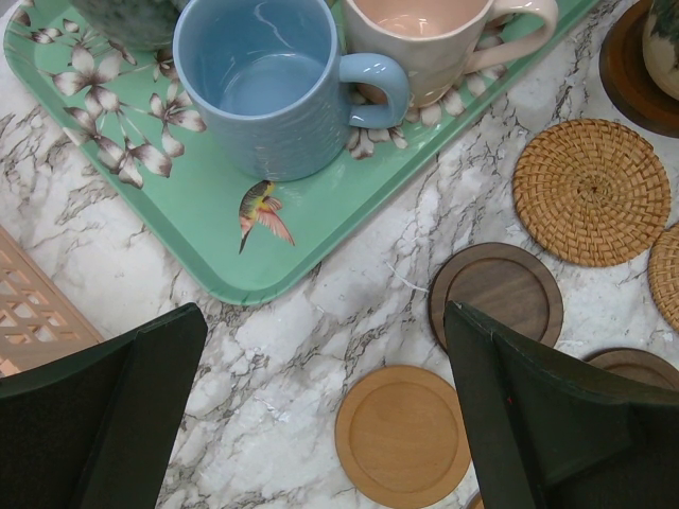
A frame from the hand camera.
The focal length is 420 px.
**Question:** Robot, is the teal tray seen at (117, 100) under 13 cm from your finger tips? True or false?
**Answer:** False.

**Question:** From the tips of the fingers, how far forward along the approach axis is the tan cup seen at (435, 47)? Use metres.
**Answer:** Estimated 0.147 m.

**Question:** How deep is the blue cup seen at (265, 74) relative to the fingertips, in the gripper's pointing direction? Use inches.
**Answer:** It's 8.5 in.

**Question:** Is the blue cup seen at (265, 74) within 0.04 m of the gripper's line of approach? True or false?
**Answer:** False.

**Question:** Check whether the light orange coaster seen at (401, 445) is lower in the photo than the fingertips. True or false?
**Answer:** True.

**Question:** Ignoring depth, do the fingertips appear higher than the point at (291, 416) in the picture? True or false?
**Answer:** True.

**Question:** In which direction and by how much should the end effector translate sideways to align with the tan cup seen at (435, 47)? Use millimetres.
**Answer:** Roughly 58 mm to the right for the tan cup seen at (435, 47).

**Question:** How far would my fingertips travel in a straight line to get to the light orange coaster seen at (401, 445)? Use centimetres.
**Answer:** Around 16.4 cm, I'd say.

